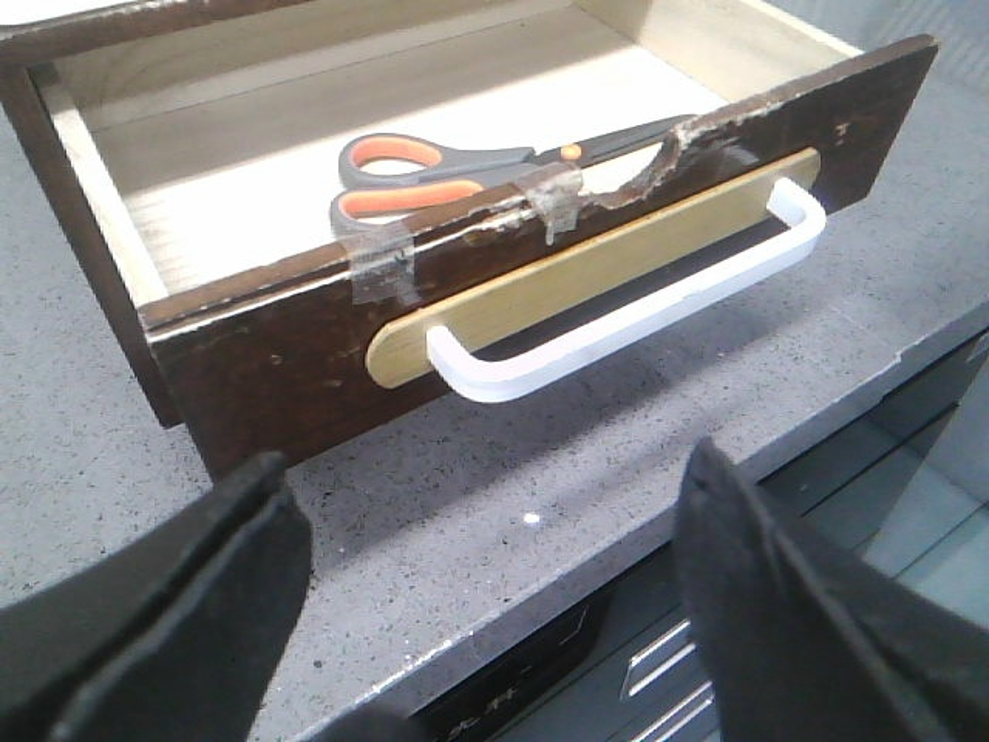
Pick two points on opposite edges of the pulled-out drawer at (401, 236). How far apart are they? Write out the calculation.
Actual span ≈ 29.8 cm
Edges: (68, 236), (815, 236)
Apparent span = 815 − 68 = 747 px
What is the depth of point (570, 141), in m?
0.375
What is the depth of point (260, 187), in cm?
34.7
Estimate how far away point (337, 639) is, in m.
0.325
